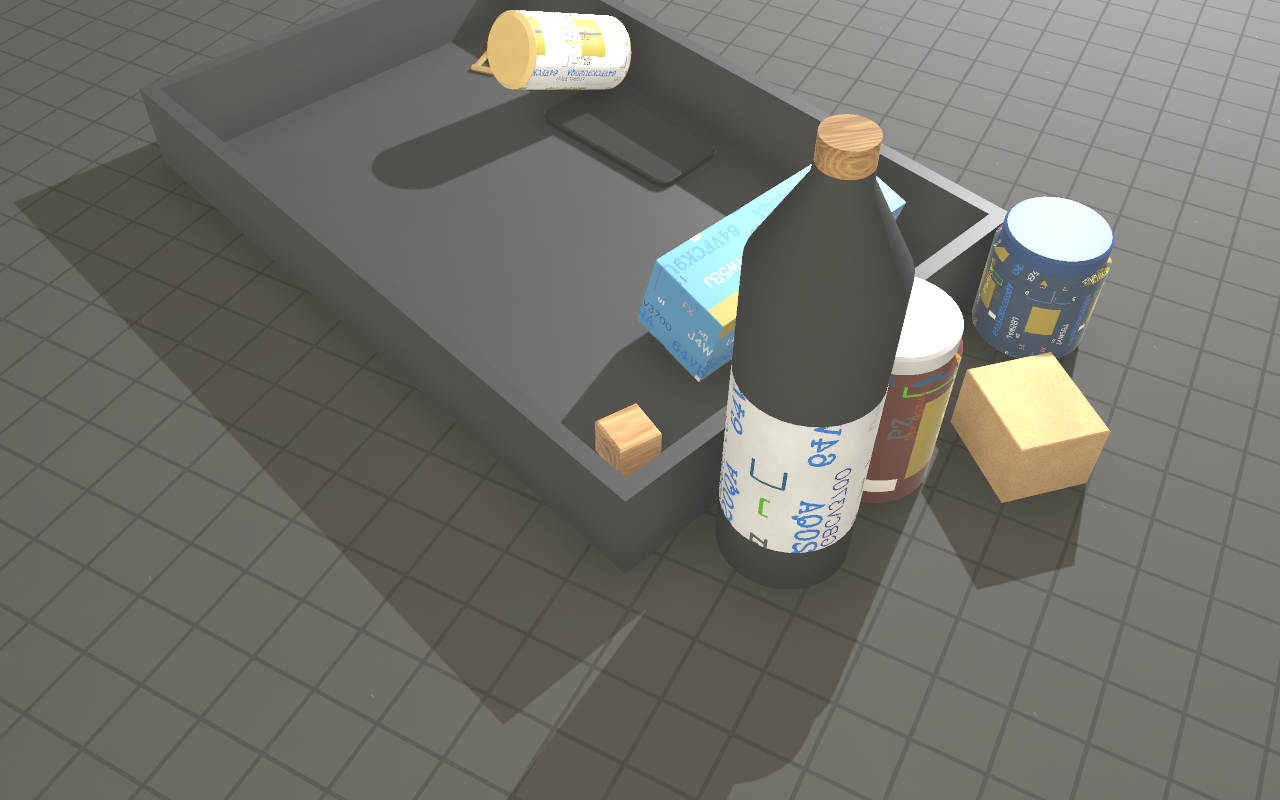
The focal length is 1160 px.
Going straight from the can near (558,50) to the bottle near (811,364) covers 529 millimeters.
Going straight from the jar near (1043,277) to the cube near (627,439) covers 316 millimeters.
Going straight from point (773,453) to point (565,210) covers 417 millimeters.
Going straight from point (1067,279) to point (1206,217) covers 270 millimeters.
